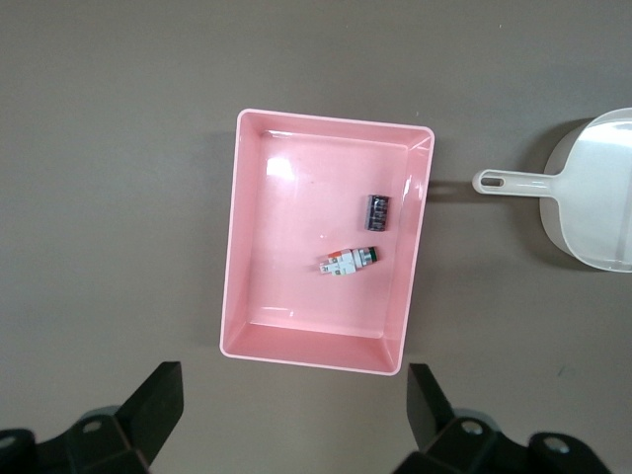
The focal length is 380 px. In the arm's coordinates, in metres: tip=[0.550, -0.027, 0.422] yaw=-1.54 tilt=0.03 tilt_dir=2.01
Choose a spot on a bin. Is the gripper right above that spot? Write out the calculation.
Bin: at (242, 238)
Where the gripper would land: (320, 254)
Gap right in the image ≈ -0.108 m
Gap up in the image ≈ 0.030 m
Image right, in the arm's axes = (cos(yaw), sin(yaw)) = (cos(-1.54), sin(-1.54)) = (0.031, -1.000)
Image up, in the arm's axes = (-sin(yaw), cos(yaw)) = (1.000, 0.031)
Move = gap right × image right + gap up × image up = -0.108 × (0.031, -1.000) + 0.030 × (1.000, 0.031) = (0.027, 0.109) m
Target = tip + move = (0.550, -0.027) + (0.027, 0.109) = (0.577, 0.082) m
Length of the move = √(0.027² + 0.109²) = 0.112 m
Lined up (within 0.02 m)? 0.112 ≥ 0.02, so no
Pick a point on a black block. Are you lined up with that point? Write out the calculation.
Black block: at (378, 210)
Where the gripper would land: (320, 254)
Gap right in the image ≈ 0.085 m
Gap up in the image ≈ 0.065 m
Image right, in the arm's axes = (cos(yaw), sin(yaw)) = (cos(-1.54), sin(-1.54)) = (0.031, -1.000)
Image up, in the arm's axes = (-sin(yaw), cos(yaw)) = (1.000, 0.031)
Move = gap right × image right + gap up × image up = 0.085 × (0.031, -1.000) + 0.065 × (1.000, 0.031) = (0.068, -0.083) m
Target = tip + move = (0.550, -0.027) + (0.068, -0.083) = (0.618, -0.110) m
Length of the move = √(0.068² + (-0.083)²) = 0.107 m
Lined up (within 0.02 m)? 0.107 ≥ 0.02, so no
